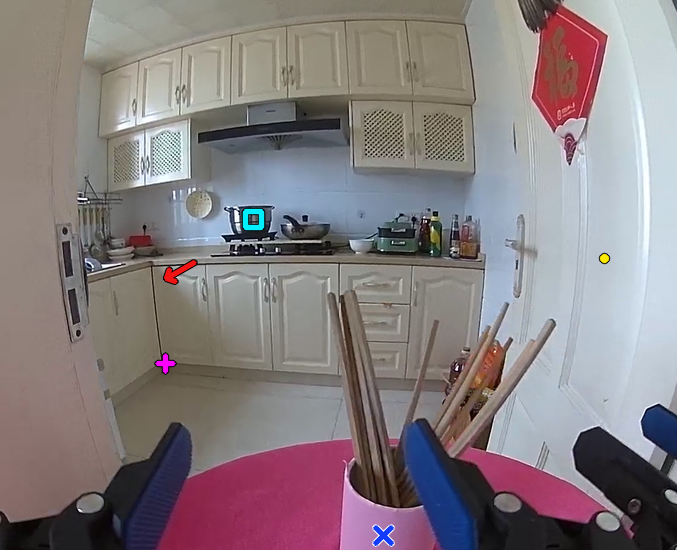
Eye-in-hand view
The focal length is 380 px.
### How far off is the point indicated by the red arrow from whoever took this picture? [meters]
~2.37m

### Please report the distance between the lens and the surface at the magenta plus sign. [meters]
~2.46m

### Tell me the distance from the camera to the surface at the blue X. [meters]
~0.23m

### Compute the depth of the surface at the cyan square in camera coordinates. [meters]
~2.53m

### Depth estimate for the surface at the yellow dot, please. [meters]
~0.63m

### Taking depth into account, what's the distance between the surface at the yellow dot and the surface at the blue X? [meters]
~0.68m

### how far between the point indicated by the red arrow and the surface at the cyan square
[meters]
~0.72m

